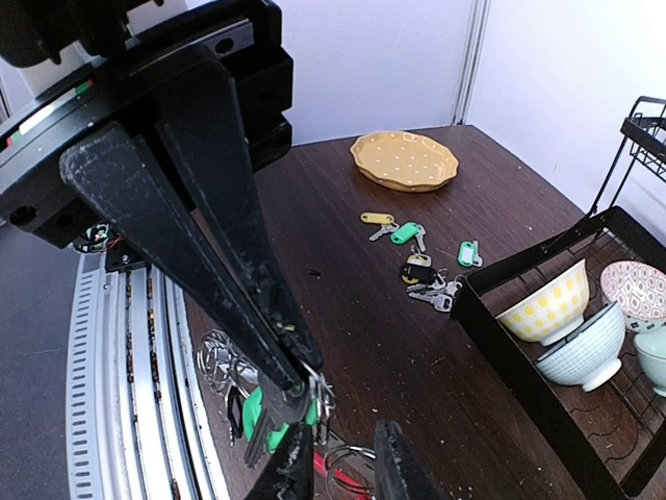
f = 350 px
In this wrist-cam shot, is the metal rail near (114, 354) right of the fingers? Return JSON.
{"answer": false}

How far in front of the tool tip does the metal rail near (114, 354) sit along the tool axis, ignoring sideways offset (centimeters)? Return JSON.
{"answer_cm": 19.1}

